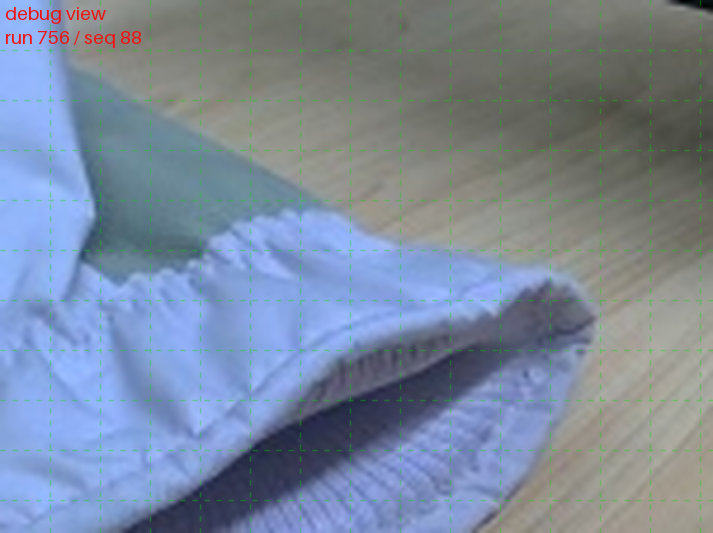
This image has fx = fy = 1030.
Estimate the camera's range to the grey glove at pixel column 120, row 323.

Approximately 6.9 inches.

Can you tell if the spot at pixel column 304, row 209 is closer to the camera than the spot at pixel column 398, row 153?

yes

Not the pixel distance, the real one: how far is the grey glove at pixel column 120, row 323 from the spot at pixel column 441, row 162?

They're about 6.2 inches apart.

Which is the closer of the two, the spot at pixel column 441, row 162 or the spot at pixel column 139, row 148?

Closer: the spot at pixel column 139, row 148

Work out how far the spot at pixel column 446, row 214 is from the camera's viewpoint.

11.1 inches or so.

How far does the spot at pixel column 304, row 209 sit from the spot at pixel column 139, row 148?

Just about 1.9 inches.

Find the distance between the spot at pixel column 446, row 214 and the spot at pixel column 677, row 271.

The distance is about 2.5 inches.

